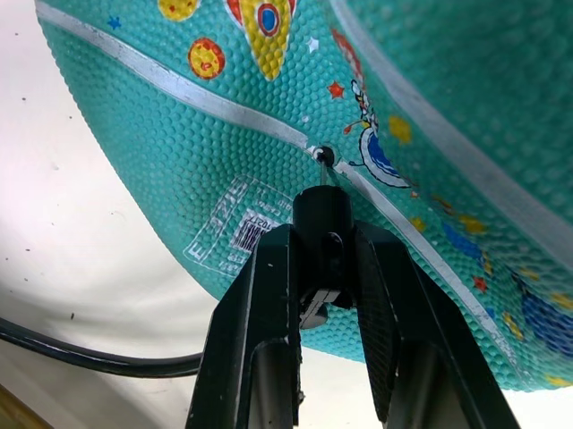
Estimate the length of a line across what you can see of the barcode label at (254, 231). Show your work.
Physical size ~ 1.2 cm
Endpoints: (245, 250), (263, 215)
Apparent size = sqrt((263 - 245)**2 + (250 - 215)**2) = 39 px
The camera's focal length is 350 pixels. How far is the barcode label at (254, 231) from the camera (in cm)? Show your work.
Distance from the camera = focal length * physical size / apparent size = 350 * 1.2 / 39 = 10.8 cm
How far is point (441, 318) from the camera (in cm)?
6.4
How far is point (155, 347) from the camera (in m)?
0.174
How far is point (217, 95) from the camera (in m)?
0.093
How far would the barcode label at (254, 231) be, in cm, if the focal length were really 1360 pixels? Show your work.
Distance from the camera = focal length * physical size / apparent size = 1360 * 1.2 / 39 = 41.8 cm
